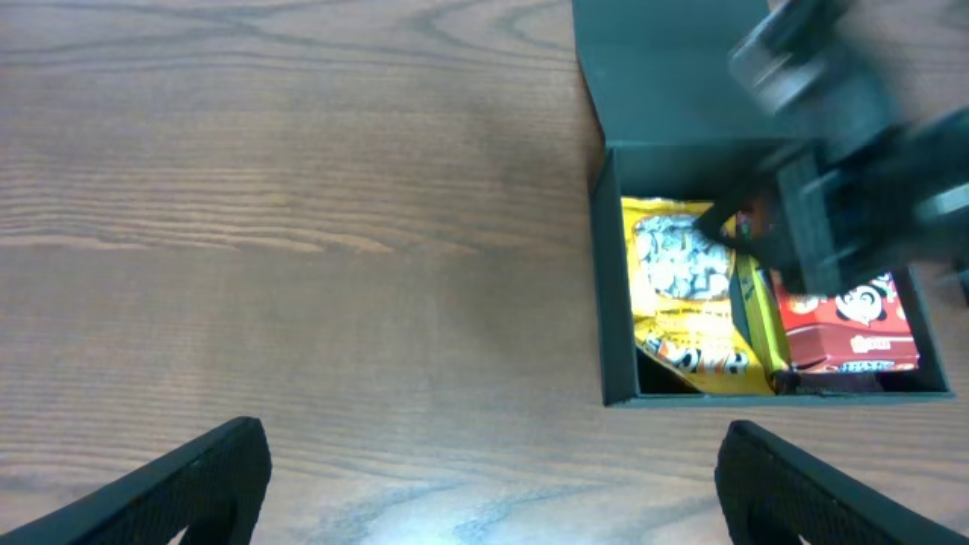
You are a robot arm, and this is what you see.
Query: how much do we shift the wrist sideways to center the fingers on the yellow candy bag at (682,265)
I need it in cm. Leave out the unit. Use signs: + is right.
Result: 14.8
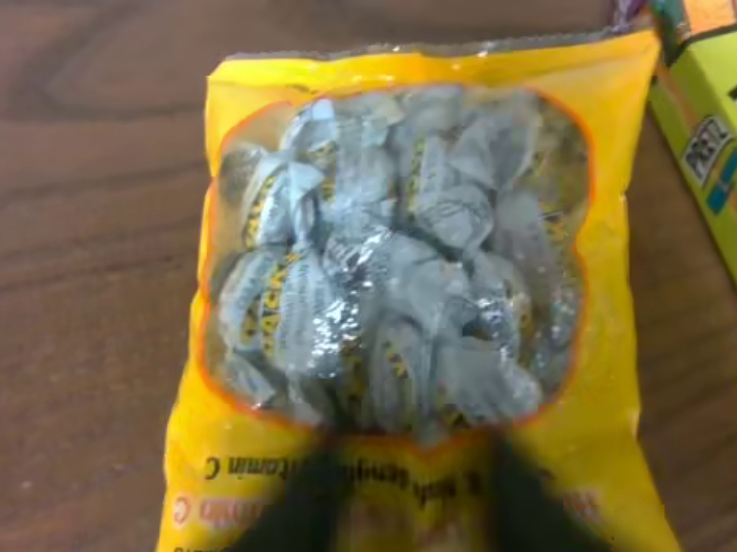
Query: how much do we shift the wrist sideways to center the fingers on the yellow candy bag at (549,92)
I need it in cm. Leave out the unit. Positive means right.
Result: 2.5
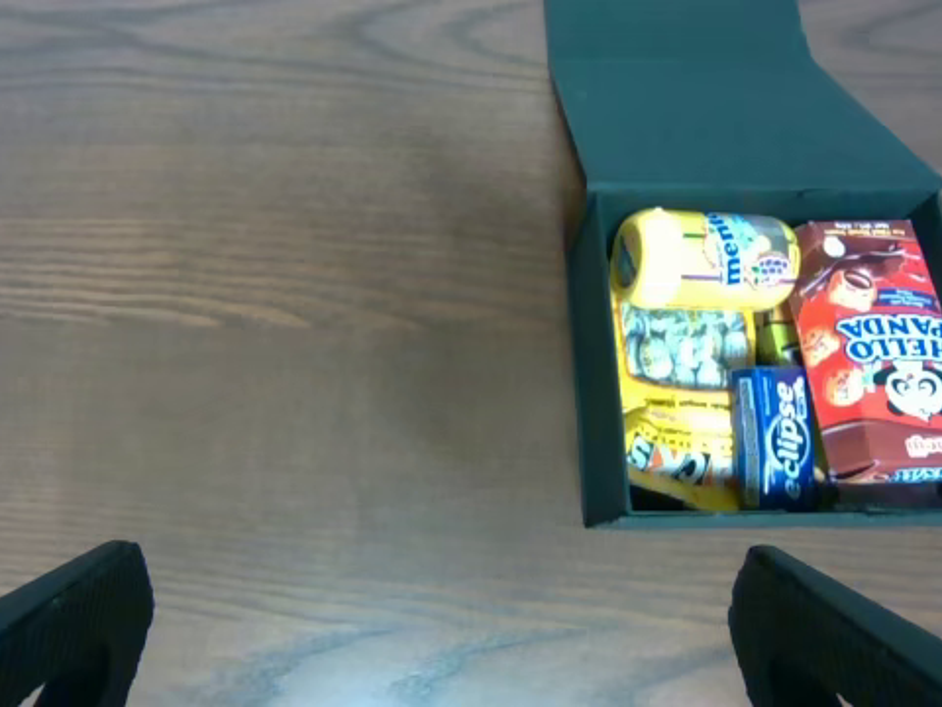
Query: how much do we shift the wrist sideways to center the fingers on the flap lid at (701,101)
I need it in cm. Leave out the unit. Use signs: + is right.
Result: 18.1
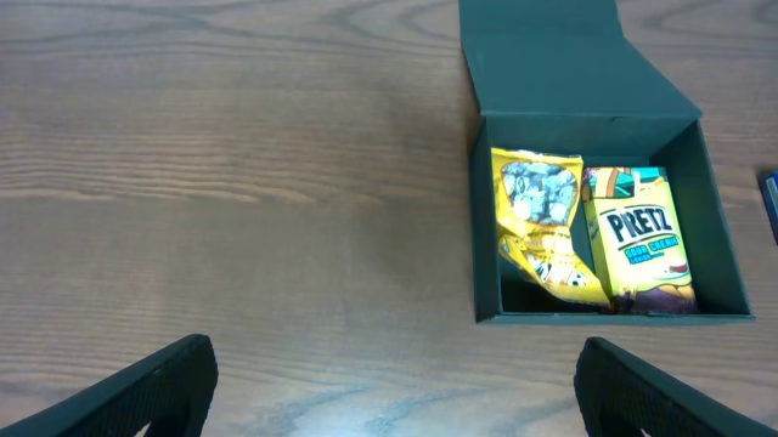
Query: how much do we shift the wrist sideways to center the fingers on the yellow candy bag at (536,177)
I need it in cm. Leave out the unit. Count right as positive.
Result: 14.1
